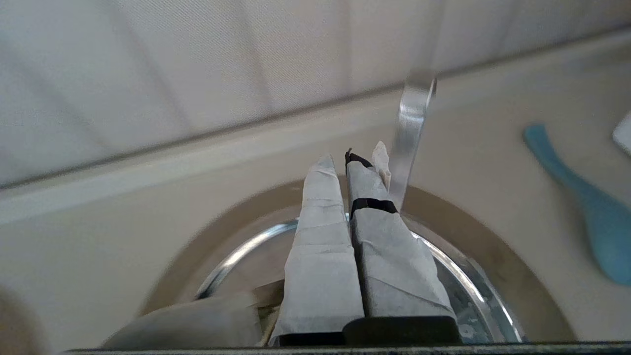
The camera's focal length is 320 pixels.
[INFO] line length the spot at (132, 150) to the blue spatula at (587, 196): 39.5 cm.
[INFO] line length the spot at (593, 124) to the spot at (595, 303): 16.7 cm.
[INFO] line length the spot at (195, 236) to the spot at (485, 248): 23.0 cm.
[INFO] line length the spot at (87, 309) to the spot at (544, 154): 39.7 cm.
